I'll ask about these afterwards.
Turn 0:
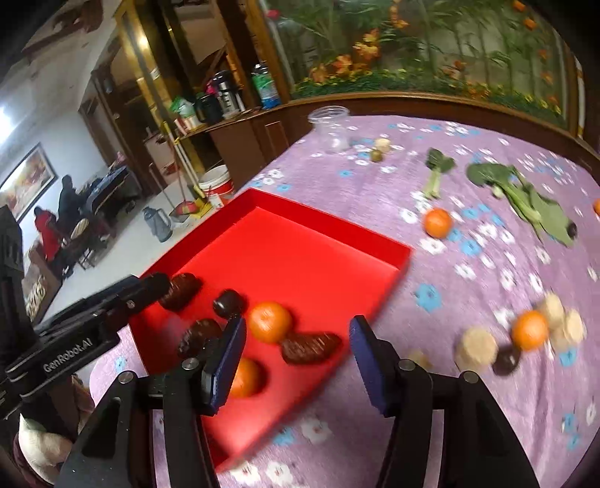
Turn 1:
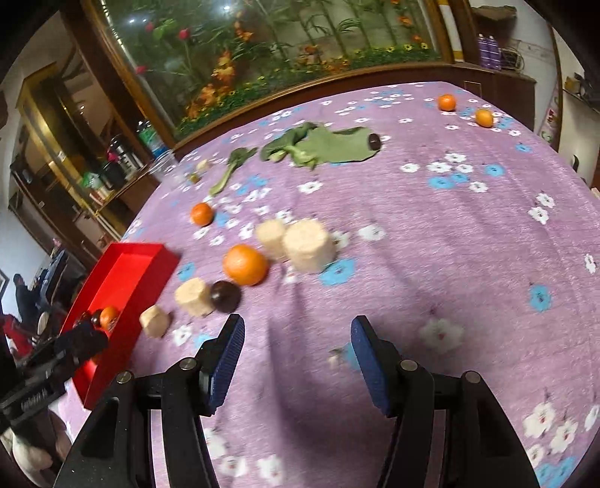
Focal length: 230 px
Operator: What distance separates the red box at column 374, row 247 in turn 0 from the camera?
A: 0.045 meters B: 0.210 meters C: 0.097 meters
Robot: B: 0.210 meters
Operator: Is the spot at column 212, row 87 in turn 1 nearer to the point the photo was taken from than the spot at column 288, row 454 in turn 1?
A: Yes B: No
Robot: B: No
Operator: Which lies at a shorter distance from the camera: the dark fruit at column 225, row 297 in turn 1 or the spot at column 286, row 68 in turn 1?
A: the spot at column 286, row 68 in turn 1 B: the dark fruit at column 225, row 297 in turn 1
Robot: B: the dark fruit at column 225, row 297 in turn 1
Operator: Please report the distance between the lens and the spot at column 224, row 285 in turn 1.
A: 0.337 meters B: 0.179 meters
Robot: B: 0.179 meters
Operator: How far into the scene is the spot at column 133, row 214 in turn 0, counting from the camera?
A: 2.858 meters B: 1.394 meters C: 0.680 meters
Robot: A: 2.858 meters
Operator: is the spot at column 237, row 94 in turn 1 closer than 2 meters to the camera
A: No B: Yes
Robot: B: Yes
